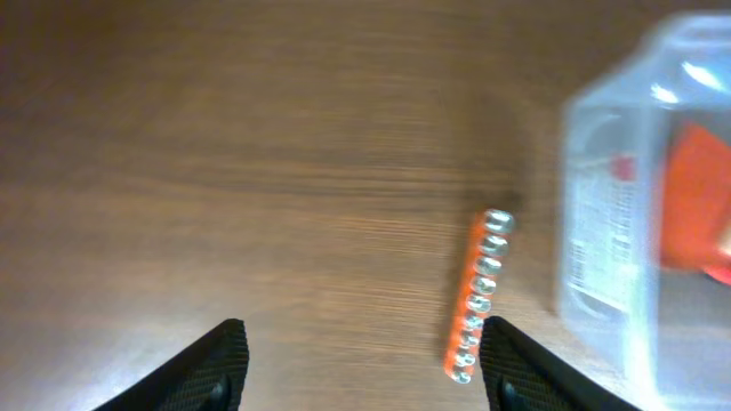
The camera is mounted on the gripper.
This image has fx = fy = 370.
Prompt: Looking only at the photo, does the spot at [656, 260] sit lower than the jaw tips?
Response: No.

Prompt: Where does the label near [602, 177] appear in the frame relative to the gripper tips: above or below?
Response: The label near [602, 177] appears above the gripper tips in the frame.

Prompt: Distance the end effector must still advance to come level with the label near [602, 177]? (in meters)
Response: Counting only the direction the gripper points, the label near [602, 177] is ahead of the jaw tips by 0.155 m.

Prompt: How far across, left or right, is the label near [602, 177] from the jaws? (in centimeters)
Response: For the fingers to line up with the label near [602, 177], the hand should shift 15.6 cm to the right.

